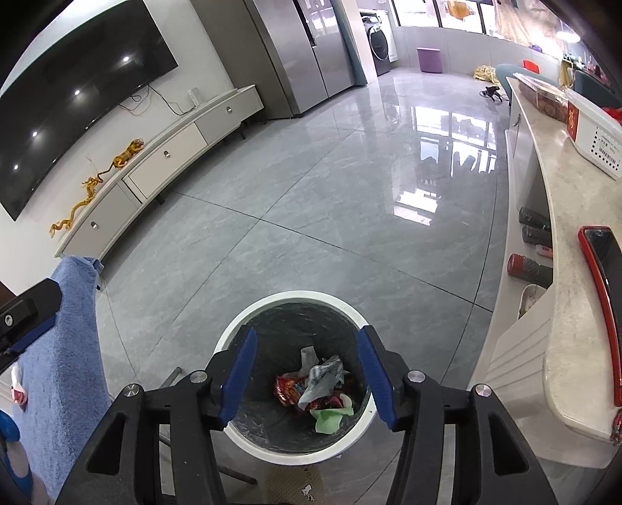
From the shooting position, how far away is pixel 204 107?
1.24 metres

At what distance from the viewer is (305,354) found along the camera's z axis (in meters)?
0.46

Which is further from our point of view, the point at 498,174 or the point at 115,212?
the point at 115,212

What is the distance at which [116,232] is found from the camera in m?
1.11

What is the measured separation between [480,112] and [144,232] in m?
2.45

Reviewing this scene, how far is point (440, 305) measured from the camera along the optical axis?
52.6cm

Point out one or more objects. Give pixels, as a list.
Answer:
- trash bin (233, 330)

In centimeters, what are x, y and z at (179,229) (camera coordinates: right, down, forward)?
(-66.0, -21.1, 109.6)

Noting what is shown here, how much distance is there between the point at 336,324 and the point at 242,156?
138.8 centimetres

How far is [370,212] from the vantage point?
2.533 ft

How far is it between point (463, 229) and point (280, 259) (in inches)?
23.63

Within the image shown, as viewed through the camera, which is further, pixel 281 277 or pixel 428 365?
pixel 281 277

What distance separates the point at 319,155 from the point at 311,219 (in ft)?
1.58

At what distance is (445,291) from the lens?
0.54 metres

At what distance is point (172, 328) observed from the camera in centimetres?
73.3

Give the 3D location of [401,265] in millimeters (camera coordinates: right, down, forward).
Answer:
(261, -13, 622)

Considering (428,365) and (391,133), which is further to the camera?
(391,133)

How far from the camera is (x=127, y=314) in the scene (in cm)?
86.3
